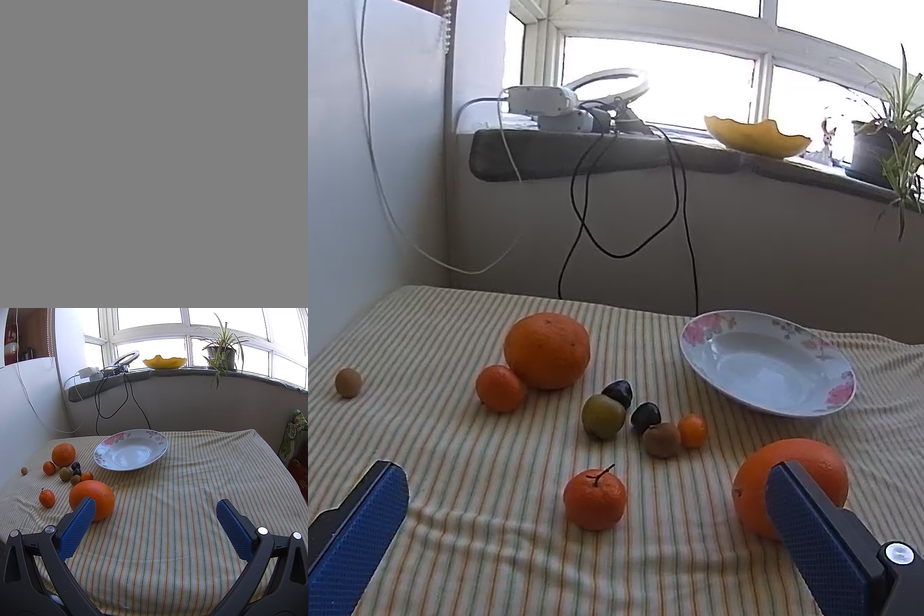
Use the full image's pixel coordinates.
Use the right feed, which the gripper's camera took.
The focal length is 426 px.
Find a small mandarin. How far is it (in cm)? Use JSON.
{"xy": [499, 388], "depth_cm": 31.7}
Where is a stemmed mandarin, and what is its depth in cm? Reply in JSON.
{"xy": [595, 498], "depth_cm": 22.4}
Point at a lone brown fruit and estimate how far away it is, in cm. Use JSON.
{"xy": [349, 383], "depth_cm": 31.8}
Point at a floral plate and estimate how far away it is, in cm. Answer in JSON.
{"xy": [838, 390], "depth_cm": 33.3}
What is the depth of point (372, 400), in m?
0.32
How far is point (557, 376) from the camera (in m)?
0.34
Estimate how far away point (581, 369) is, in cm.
35.0
